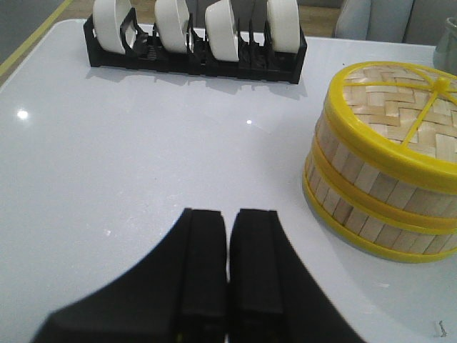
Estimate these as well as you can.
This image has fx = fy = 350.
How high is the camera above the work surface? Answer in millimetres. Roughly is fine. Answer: 346mm
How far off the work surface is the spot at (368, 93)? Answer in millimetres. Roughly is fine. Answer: 148mm
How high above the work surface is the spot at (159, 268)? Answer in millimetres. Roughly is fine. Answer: 273mm
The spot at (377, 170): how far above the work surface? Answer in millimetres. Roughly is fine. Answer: 114mm
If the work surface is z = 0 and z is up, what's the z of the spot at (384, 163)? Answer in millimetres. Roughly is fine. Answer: 126mm
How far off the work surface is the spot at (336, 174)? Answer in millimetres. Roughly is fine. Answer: 76mm
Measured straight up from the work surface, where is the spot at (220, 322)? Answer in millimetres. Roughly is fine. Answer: 275mm
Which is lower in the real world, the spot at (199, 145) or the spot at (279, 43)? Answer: The spot at (199, 145)
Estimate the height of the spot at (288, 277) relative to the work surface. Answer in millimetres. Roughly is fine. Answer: 272mm
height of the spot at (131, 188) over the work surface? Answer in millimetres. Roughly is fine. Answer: 0mm
